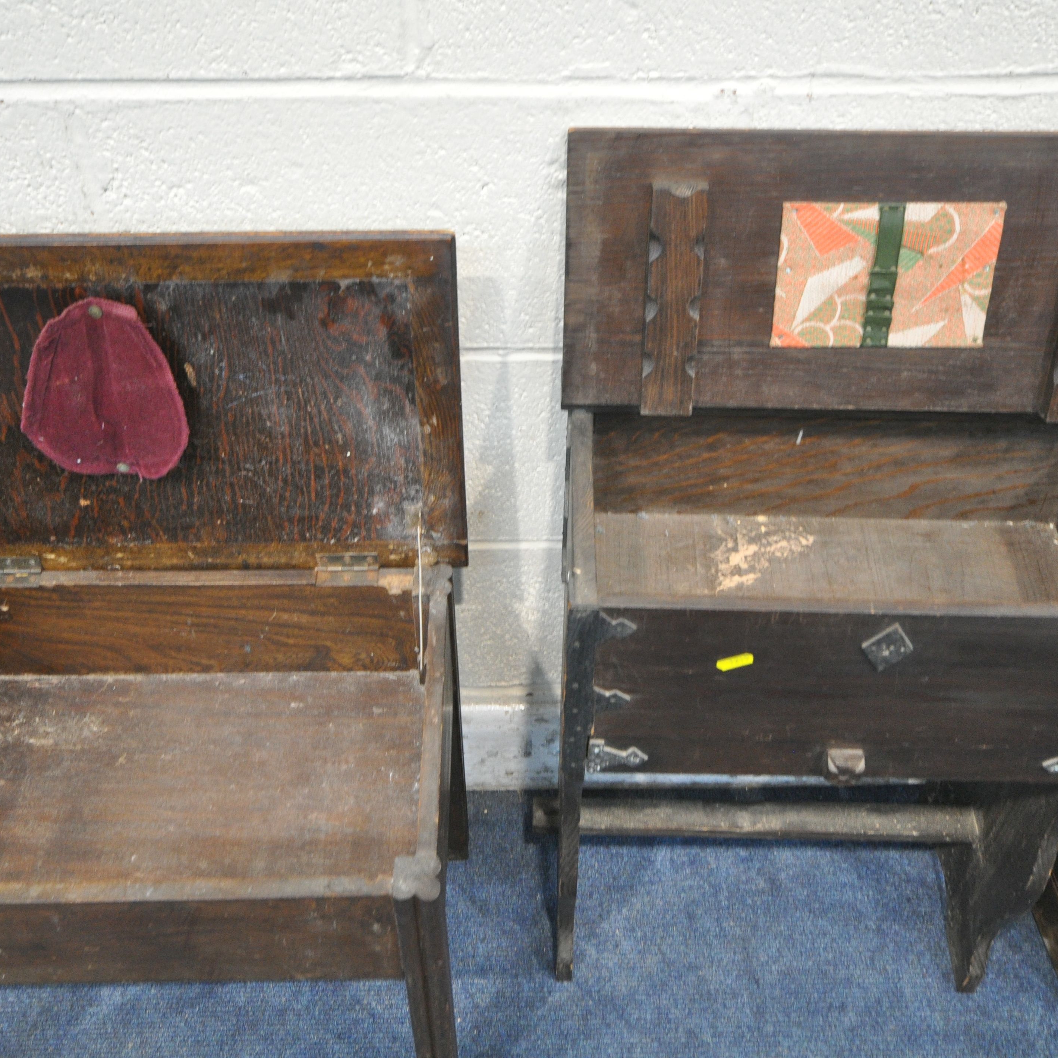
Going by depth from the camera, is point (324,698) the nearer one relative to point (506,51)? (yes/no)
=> no
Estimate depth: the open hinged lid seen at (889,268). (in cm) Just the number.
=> 101.9
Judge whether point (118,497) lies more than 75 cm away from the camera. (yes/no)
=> yes
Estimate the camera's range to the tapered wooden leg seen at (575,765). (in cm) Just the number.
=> 104.6
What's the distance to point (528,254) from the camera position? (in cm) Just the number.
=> 104.1
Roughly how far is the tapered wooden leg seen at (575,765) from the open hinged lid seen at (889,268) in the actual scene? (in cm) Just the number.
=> 42.3
